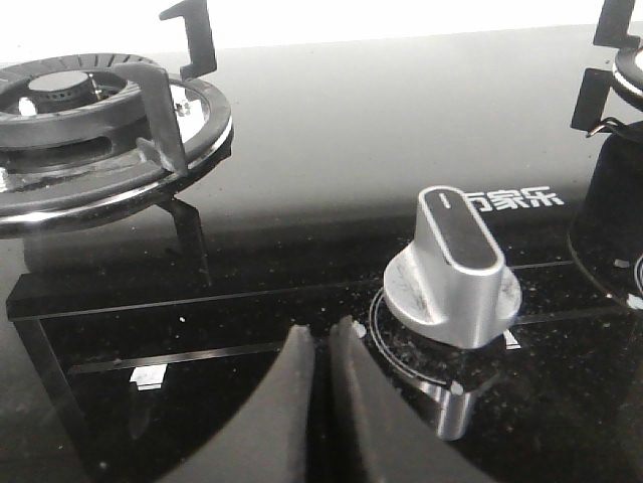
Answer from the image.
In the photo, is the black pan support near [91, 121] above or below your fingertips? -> Above.
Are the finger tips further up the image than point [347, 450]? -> Yes.
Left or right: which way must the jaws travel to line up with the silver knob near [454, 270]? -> Right.
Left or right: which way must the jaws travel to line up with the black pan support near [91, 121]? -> Left.
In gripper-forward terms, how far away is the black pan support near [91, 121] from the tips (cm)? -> 18.1 centimeters.
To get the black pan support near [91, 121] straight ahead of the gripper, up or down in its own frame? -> Up.
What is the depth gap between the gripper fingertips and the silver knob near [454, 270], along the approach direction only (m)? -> 0.019 meters.
